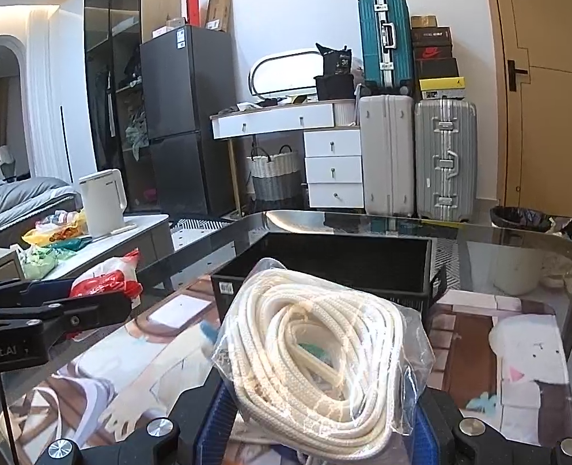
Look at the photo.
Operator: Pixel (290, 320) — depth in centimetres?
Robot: 12 centimeters.
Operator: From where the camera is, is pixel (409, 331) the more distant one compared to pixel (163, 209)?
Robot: No.
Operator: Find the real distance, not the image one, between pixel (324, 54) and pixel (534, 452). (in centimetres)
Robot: 219 centimeters.
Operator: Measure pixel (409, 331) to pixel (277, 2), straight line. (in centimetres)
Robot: 278 centimeters.
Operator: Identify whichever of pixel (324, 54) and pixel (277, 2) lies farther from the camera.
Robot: Pixel (277, 2).
